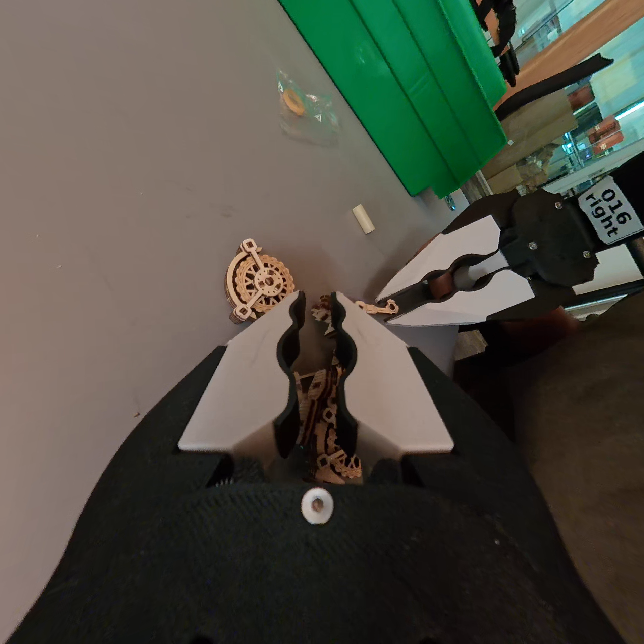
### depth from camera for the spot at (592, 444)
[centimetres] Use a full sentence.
From where the picture was taken, the spot at (592, 444) is about 20.3 cm away.

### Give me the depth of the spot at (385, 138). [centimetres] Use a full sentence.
Measured from the camera, the spot at (385, 138) is 29.2 cm away.

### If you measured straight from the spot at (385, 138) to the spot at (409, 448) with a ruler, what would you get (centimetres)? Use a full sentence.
The distance separating the spot at (385, 138) and the spot at (409, 448) is roughly 32.7 cm.

